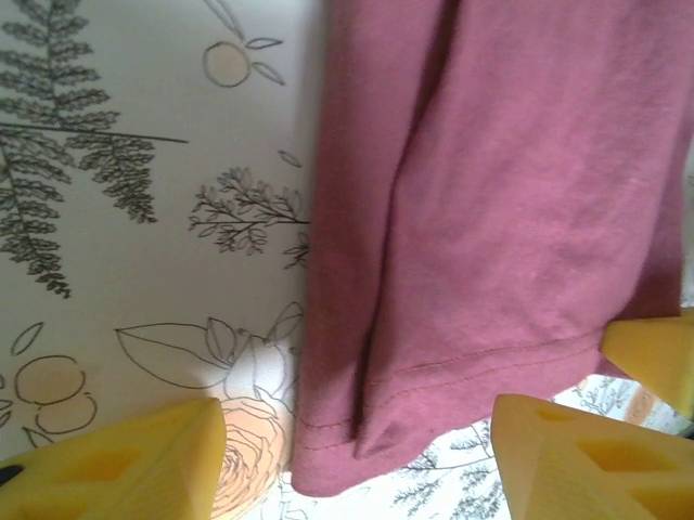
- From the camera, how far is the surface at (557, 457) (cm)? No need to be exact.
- The surface at (557, 457) sits about 6 centimeters away.
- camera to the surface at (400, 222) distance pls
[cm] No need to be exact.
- About 10 centimeters.
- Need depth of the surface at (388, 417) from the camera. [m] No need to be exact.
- 0.11 meters, roughly.
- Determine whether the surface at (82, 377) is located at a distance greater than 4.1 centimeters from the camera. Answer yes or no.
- Yes
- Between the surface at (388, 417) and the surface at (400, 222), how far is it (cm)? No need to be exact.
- About 5 centimeters.
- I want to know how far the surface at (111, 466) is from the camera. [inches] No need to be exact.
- I'd say 3 inches.
